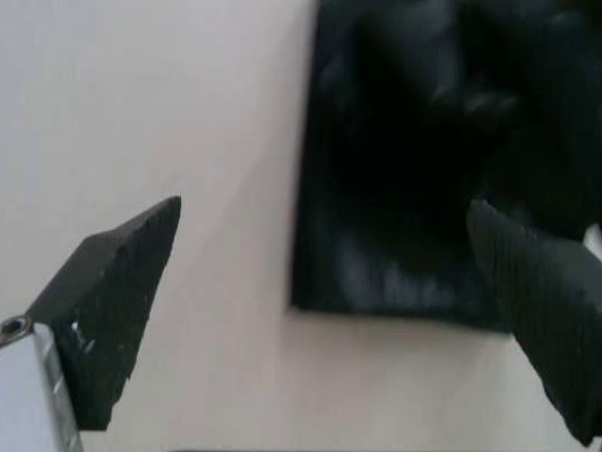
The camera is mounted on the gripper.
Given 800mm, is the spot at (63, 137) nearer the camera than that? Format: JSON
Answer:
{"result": true}
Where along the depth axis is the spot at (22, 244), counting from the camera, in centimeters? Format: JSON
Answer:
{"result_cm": 37.5}
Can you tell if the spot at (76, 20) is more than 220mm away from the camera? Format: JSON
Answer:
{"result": true}
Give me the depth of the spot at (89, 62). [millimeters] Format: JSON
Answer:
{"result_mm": 371}
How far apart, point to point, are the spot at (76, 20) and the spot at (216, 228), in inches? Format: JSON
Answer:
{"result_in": 8.5}
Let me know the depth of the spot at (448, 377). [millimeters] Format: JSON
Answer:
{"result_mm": 491}
